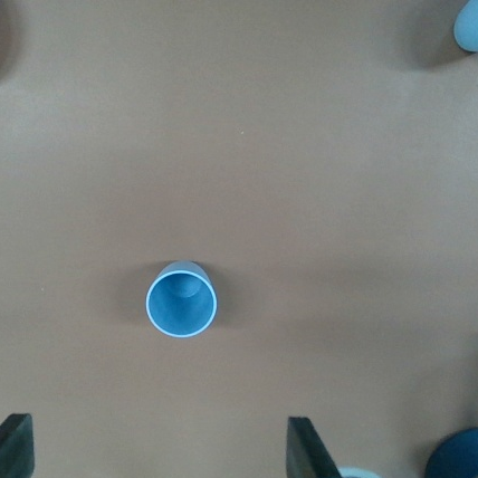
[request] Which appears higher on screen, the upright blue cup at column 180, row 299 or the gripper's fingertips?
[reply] the upright blue cup at column 180, row 299
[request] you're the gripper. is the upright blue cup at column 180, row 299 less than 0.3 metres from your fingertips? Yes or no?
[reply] no
